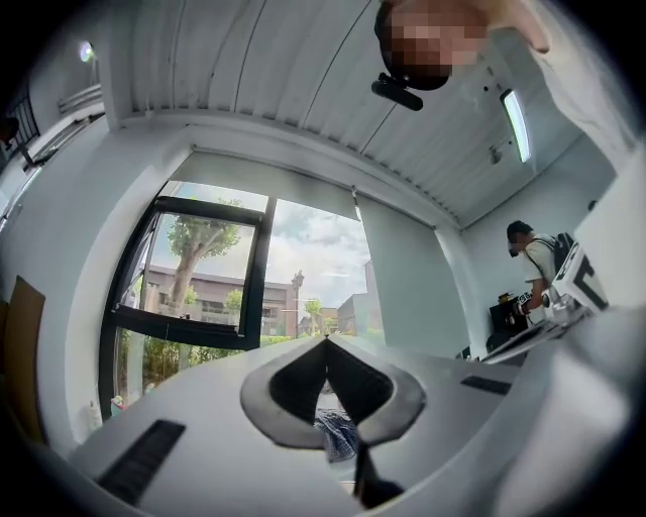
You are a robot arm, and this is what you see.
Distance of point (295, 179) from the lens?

1314 millimetres

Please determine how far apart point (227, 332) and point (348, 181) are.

1702 millimetres

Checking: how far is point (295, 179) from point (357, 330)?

1390 millimetres

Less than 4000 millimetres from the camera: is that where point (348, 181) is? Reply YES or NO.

YES

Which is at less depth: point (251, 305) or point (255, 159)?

Point (251, 305)

